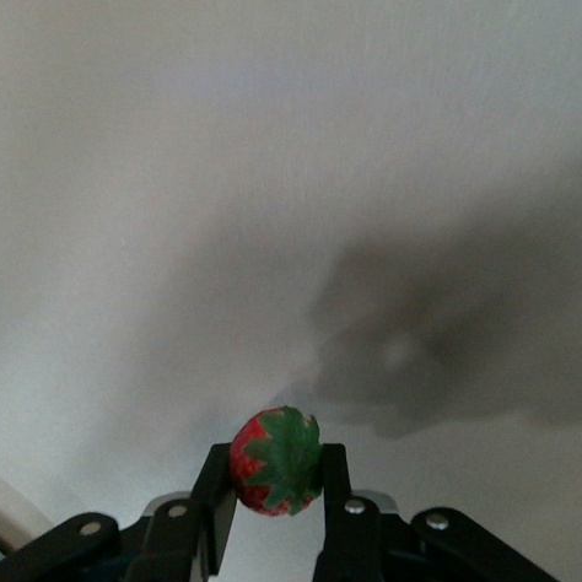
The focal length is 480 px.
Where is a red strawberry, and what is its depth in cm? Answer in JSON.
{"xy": [275, 451], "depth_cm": 13.6}
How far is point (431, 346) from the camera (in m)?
0.152
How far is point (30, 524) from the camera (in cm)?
29.0
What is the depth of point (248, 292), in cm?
16.8
